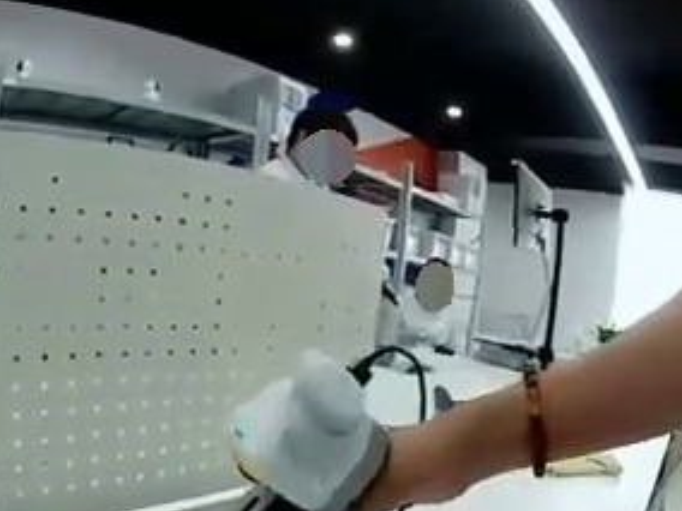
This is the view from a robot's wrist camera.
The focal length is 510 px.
Q1. Please tell me the depth of the surface at (238, 159) as seen from the camera.
A1. 3.44 m

Q2. I want to know how far the surface at (613, 478) is from the camera.
A2. 0.82 m

Q3. What is the depth value of the surface at (169, 111)?
A3. 2.55 m

Q4. Is the distance from the camera to the surface at (270, 428) greater than the distance to the surface at (97, 73)? Yes or no?
A4. no

Q5. how far away is the surface at (97, 73) from the surface at (431, 490)
A5. 3.15 m

Q6. depth of the surface at (423, 205)
A6. 4.81 m

Q7. How far does the camera sit from the surface at (431, 490)?
A7. 0.27 m

